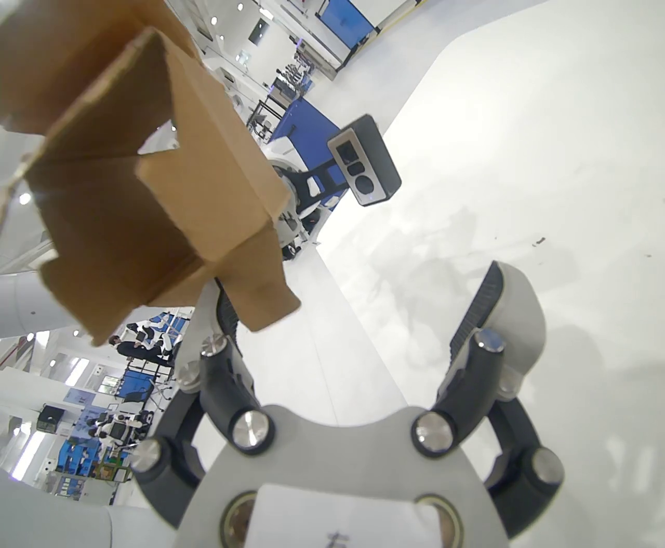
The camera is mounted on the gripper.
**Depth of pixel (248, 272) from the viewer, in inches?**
4.4

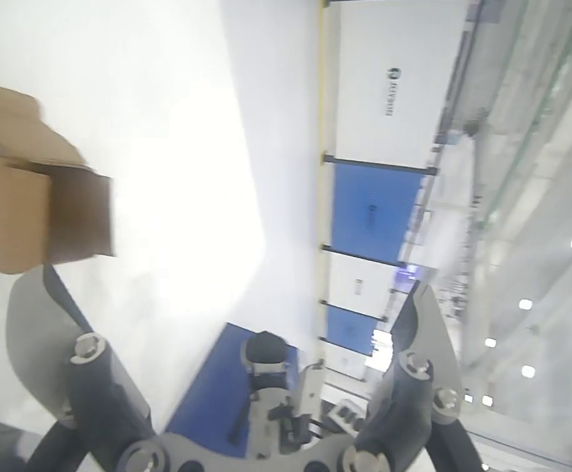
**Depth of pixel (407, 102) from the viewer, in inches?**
112.7

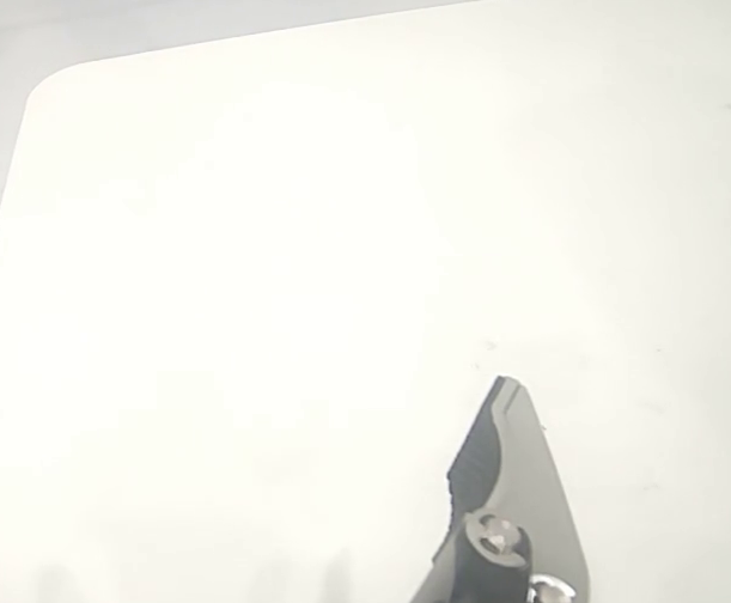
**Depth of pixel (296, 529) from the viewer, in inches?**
10.3

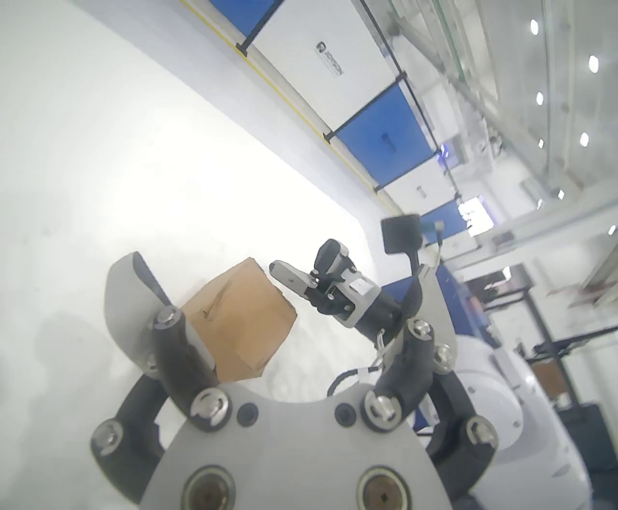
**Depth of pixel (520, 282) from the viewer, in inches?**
196.3

